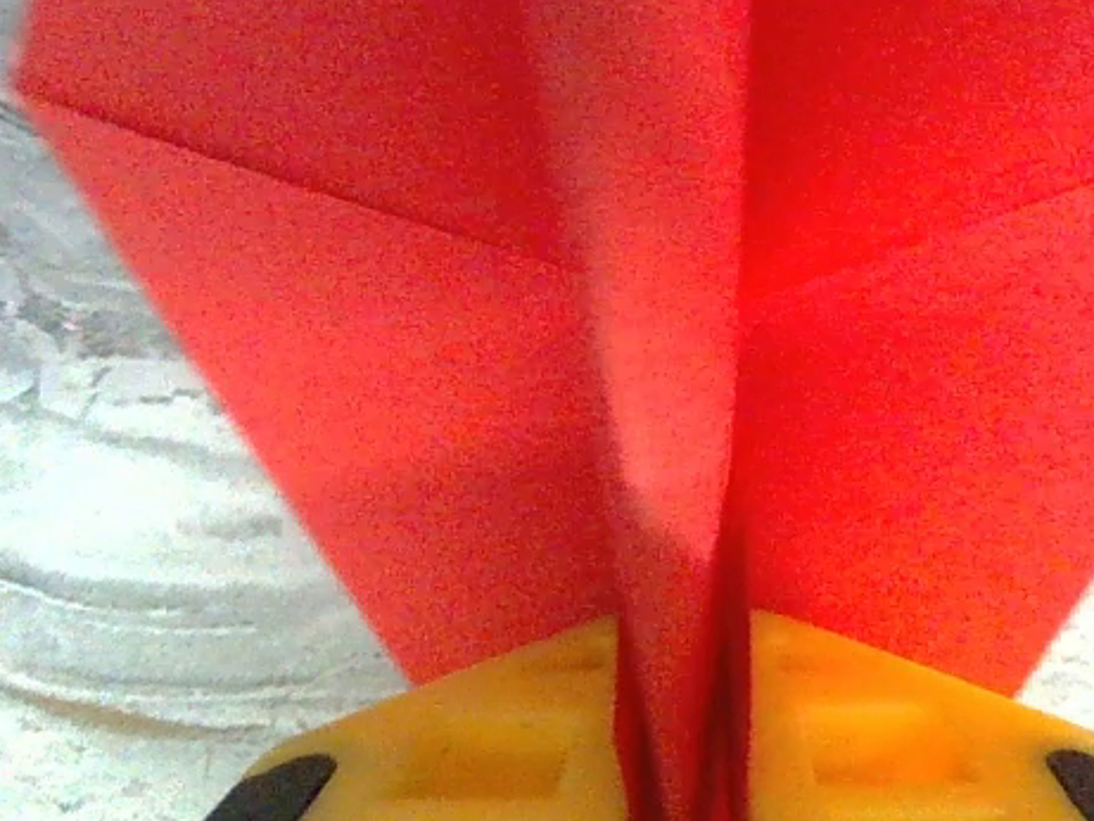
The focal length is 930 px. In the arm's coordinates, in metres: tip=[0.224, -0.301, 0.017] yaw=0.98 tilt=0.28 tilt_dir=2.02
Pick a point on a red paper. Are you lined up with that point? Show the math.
Red paper: pixel (497, 86)
Going straight down, the gripper lands at: (686, 662)
Error right in the picture: about -0.016 m
Error up in the picture: about 0.056 m
Picture right, in the arm's axes = (cos(yaw), sin(yaw)) = (cos(0.98), sin(0.98)) = (0.557, 0.830)
Picture up, in the arm's axes = (-sin(yaw), cos(yaw)) = (-0.830, 0.557)
Move = error right * picture right + error up * picture up = -0.016 * (0.557, 0.830) + 0.056 * (-0.830, 0.557) = (-0.055, 0.018) m
New position = tip + move = (0.224, -0.301) + (-0.055, 0.018) = (0.169, -0.283) m
Distance to move = sqrt((-0.055)^2 + 0.018^2) = 0.058 m
Lined up (within 0.02 m)? 0.058 >= 0.02, so no
